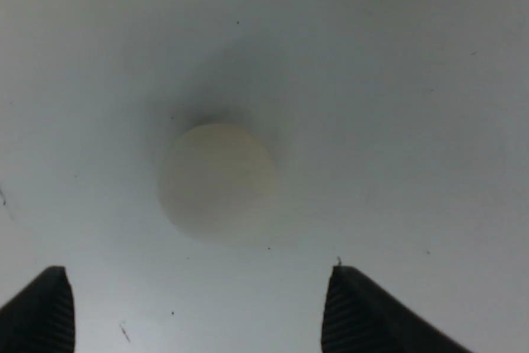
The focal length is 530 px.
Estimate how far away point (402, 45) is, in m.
0.21
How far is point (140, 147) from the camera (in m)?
0.21
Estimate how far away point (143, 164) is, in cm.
21.4
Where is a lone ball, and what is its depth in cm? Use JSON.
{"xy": [217, 179], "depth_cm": 21.2}
